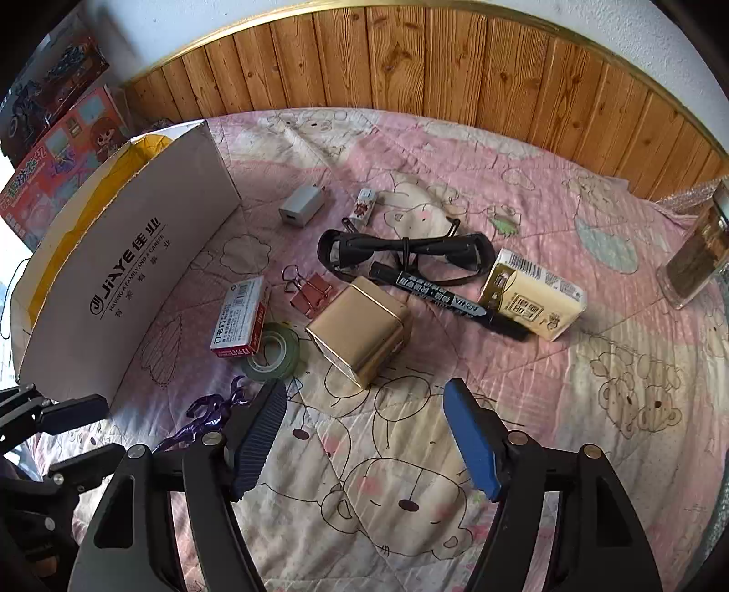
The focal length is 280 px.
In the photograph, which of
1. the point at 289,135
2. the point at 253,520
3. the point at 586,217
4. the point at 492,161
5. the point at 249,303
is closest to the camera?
the point at 253,520

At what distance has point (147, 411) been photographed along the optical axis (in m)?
0.185

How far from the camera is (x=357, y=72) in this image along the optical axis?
349mm

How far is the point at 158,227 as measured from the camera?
202mm

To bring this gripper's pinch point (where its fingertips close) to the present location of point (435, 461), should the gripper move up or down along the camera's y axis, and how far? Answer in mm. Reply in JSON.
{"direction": "down", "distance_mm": 65}

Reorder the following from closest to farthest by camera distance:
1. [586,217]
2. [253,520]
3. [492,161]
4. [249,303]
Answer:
1. [253,520]
2. [249,303]
3. [586,217]
4. [492,161]

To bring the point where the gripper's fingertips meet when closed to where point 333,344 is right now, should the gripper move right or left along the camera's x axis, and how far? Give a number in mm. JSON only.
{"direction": "left", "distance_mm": 19}

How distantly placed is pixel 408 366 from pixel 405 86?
1.435ft

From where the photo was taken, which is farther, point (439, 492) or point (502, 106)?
point (502, 106)

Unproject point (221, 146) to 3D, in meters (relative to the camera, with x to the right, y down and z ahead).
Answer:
(-0.261, -0.296, 0.401)

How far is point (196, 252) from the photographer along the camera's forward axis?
26.4 cm

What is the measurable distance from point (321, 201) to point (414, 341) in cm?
17.7

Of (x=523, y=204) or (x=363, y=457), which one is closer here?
(x=363, y=457)

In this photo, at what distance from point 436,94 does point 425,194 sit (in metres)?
0.244

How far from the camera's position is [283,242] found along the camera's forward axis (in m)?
0.264

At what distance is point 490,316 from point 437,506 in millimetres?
142

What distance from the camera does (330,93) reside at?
1.308 ft

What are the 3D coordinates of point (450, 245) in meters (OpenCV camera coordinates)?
(0.071, -0.052, 0.219)

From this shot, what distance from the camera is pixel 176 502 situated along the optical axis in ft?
0.478

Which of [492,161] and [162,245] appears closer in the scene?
[162,245]

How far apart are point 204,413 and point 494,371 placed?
225mm

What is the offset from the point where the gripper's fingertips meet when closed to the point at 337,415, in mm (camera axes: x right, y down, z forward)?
(-19, 37, 54)

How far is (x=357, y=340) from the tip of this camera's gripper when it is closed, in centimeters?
3.8

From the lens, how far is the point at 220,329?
199 mm

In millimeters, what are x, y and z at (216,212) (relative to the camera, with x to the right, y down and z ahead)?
(-165, -107, 269)

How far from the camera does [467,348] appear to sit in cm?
19.9

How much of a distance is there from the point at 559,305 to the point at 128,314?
1.189ft
